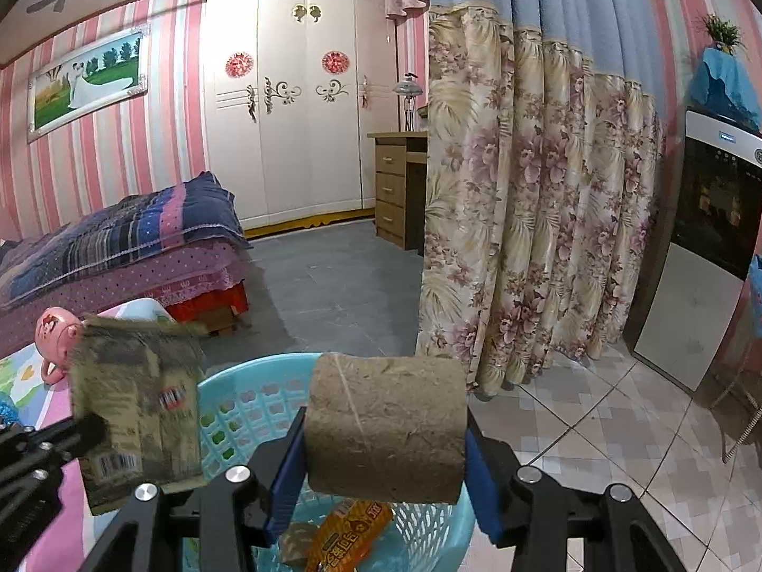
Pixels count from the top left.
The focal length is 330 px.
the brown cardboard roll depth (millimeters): 103
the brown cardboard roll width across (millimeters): 54
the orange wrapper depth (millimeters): 320
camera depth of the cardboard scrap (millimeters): 312
